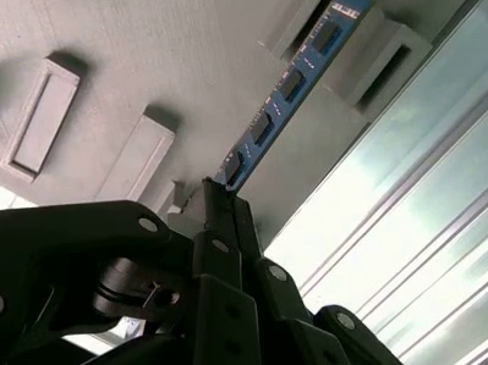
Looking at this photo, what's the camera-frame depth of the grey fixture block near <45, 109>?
I'd estimate 21.2 cm.
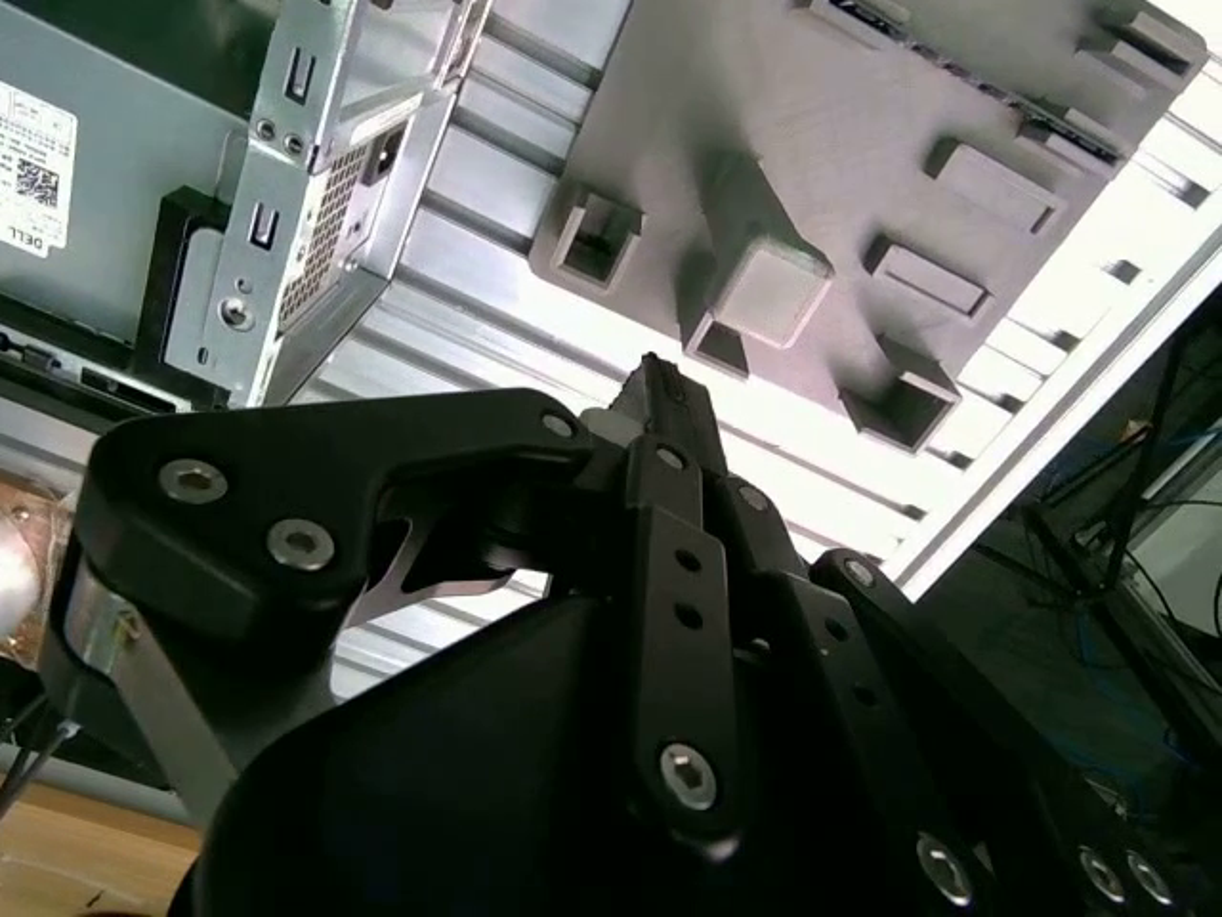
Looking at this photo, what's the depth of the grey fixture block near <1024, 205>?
I'd estimate 32.2 cm.
